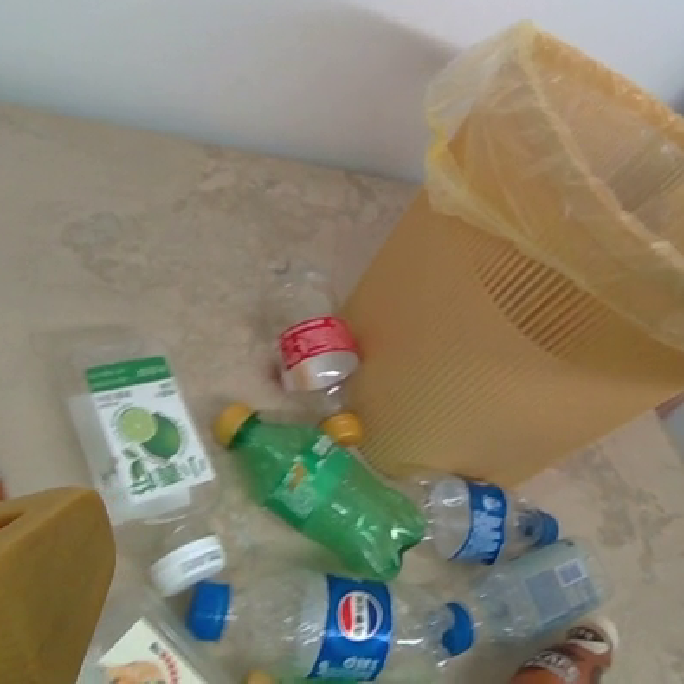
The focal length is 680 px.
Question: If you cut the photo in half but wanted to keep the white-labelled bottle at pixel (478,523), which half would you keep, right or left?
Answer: right

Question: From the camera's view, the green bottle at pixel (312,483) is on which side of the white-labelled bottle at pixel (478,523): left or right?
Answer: left

